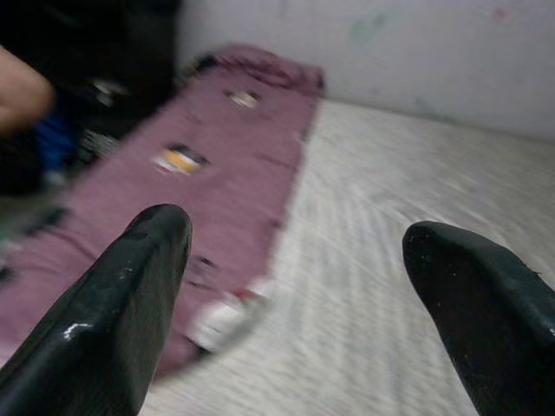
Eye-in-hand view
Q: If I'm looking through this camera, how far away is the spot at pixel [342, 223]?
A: 0.715 m.
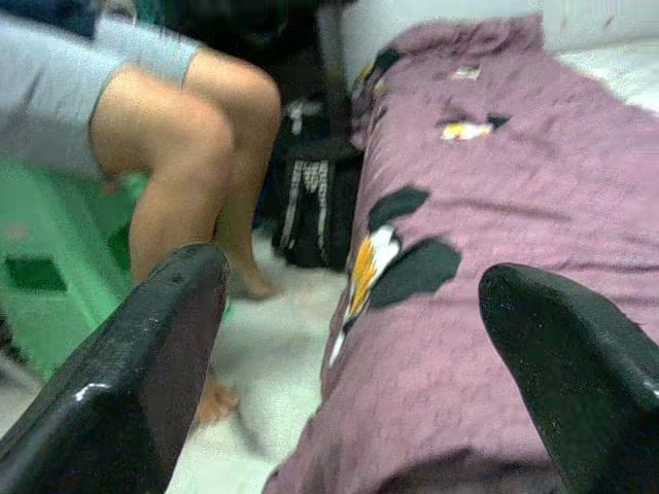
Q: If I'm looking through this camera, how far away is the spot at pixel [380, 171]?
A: 0.655 m.
